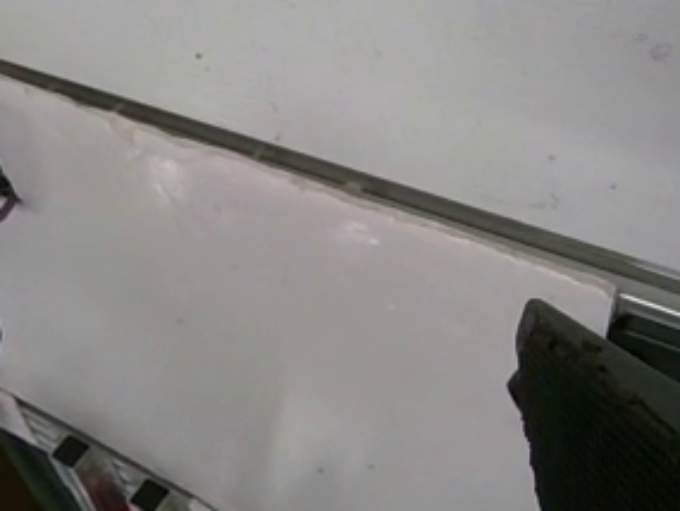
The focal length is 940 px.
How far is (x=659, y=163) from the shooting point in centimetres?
34.8

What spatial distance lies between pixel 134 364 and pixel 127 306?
86 millimetres

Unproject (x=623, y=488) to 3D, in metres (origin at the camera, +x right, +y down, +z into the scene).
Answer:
(0.031, 0.025, 0.105)

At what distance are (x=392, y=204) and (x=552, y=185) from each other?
0.09 meters

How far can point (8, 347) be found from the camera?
896mm

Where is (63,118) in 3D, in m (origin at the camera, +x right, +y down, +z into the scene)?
(-0.162, -0.080, 0.537)

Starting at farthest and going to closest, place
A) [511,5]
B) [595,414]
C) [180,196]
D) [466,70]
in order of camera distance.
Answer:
[180,196], [466,70], [511,5], [595,414]

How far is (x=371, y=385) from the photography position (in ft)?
1.87

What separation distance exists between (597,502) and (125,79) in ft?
1.38

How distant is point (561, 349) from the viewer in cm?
12.7

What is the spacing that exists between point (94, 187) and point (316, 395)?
19.6cm

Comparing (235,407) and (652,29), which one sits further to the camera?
(235,407)

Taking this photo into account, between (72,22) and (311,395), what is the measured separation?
285mm

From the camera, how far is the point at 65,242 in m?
0.66

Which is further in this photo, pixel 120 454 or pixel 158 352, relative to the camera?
pixel 120 454

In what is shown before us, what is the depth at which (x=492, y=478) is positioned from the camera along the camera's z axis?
569mm

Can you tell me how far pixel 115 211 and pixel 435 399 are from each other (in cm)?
22.9

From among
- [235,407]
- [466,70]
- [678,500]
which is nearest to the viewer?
[678,500]

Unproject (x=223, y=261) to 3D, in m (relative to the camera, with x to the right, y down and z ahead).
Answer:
(-0.070, 0.003, 0.557)

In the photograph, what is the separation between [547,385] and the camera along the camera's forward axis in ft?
0.43

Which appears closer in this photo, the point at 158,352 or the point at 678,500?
the point at 678,500

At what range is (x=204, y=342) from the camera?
65.4cm

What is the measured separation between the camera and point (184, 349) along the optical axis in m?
0.68
